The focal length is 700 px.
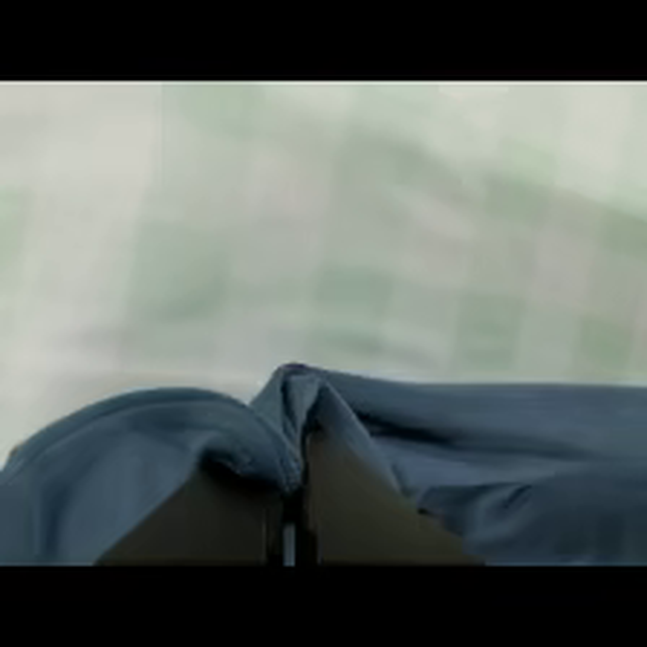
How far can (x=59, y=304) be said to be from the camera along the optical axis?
258 mm

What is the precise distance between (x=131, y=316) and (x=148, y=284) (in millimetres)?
14

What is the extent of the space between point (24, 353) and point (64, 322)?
0.061 ft

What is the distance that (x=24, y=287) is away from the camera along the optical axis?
0.254 metres

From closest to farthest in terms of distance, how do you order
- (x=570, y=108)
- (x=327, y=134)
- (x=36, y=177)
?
1. (x=36, y=177)
2. (x=327, y=134)
3. (x=570, y=108)

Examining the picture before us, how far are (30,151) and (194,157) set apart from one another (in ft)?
0.198

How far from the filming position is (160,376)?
0.278m

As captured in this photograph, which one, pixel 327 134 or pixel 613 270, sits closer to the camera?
pixel 327 134

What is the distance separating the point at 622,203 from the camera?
14.16 inches

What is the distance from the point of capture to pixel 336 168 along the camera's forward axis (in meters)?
0.295

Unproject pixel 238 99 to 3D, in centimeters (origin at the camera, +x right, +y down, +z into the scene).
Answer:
(-2.5, -9.3, 27.5)

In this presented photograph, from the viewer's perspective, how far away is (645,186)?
364 mm

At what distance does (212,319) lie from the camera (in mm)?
284

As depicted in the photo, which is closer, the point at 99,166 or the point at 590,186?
the point at 99,166

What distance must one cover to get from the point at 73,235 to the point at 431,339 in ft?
0.544

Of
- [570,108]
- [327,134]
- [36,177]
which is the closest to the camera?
[36,177]

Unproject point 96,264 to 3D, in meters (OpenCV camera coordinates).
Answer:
(-0.077, -0.027, 0.261)

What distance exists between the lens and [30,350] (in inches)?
10.13

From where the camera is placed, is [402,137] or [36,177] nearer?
[36,177]

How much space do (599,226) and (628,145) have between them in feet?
0.145

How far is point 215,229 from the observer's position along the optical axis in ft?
0.914

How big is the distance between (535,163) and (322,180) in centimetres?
11.4

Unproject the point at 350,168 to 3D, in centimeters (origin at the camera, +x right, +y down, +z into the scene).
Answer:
(2.1, -7.1, 29.8)
